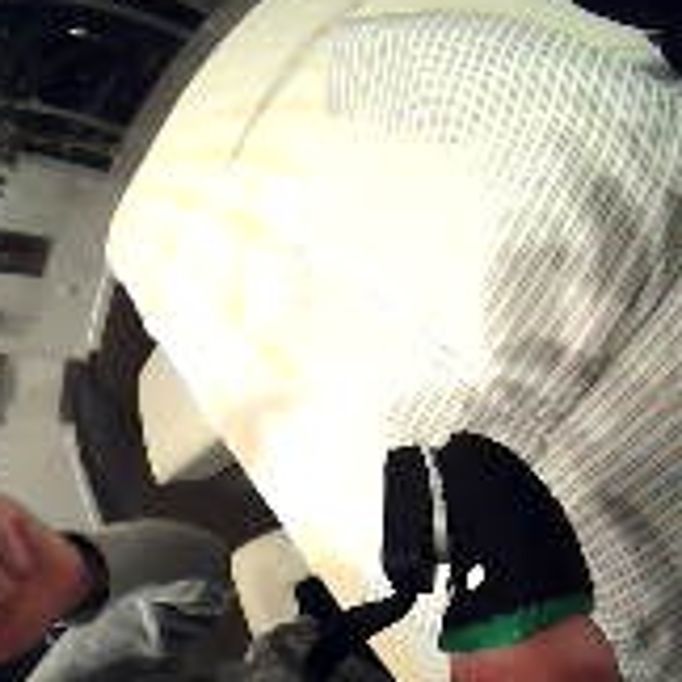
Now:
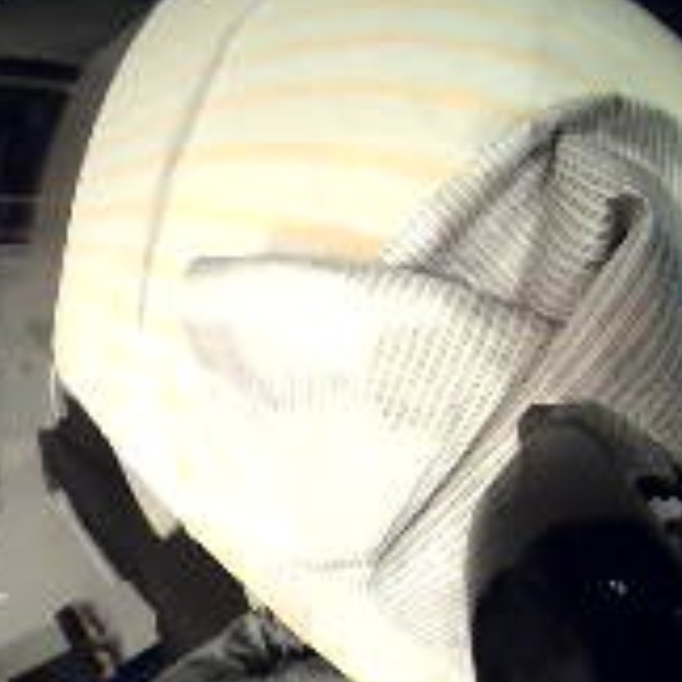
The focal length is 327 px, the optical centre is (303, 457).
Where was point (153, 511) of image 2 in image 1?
[160, 454]
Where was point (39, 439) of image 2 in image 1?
[65, 367]
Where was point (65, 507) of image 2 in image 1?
[70, 439]
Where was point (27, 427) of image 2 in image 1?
[57, 350]
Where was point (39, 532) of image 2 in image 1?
[38, 456]
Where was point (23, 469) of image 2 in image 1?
[40, 390]
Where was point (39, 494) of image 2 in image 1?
[49, 420]
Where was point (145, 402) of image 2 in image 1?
[206, 241]
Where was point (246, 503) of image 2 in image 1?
[319, 340]
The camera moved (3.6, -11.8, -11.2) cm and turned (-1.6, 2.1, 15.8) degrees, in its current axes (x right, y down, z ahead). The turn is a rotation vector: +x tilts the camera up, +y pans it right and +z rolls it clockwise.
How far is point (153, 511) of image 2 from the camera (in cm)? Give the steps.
Same point in image 1: (160, 454)
Lens distortion: too large to triangulate
Depth ≈ 113.1 cm
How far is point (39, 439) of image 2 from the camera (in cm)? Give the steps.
Same point in image 1: (65, 367)
Lens distortion: too large to triangulate
Depth ≈ 268.8 cm
